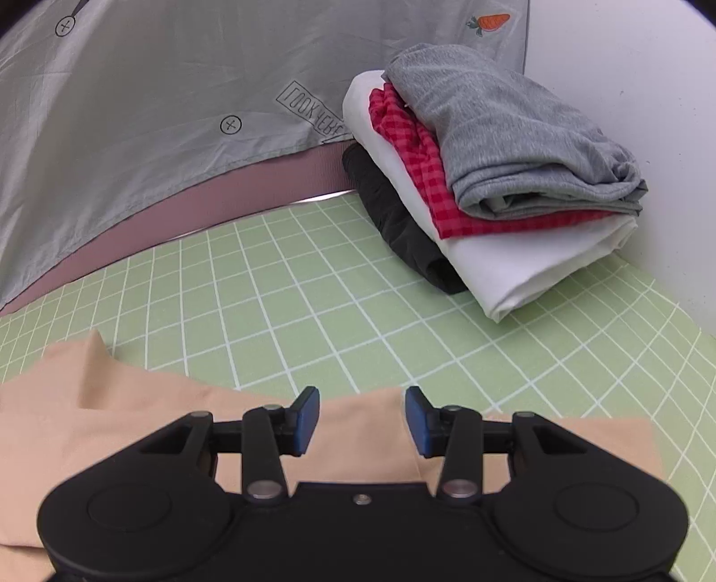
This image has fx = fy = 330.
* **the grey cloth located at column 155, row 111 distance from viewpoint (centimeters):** 30
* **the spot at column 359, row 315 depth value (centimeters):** 28
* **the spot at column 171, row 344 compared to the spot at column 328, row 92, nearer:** spot at column 171, row 344
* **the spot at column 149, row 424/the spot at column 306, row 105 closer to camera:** spot at column 149, row 424
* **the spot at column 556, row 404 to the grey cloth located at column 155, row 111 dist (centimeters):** 52
